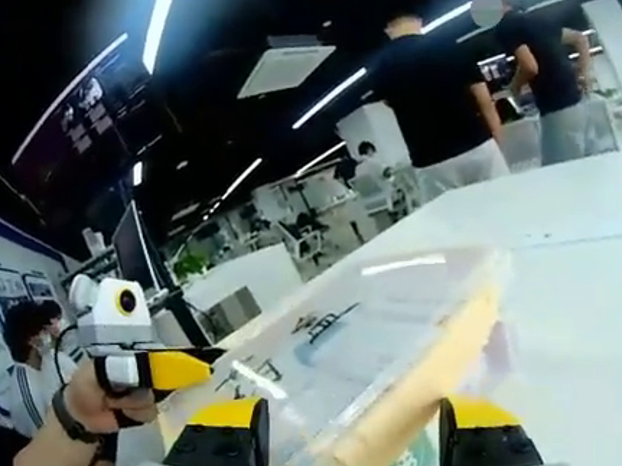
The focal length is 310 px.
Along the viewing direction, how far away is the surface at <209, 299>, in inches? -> Roughly 75.4 inches.
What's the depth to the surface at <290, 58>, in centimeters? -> Around 279.7 centimeters.
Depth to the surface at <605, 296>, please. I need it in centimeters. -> It's roughly 16.9 centimeters from the lens.
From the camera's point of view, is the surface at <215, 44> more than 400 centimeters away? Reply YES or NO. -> NO
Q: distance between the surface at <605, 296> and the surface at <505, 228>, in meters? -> Just about 0.290 meters.
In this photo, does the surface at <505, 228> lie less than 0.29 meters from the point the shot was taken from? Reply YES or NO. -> NO
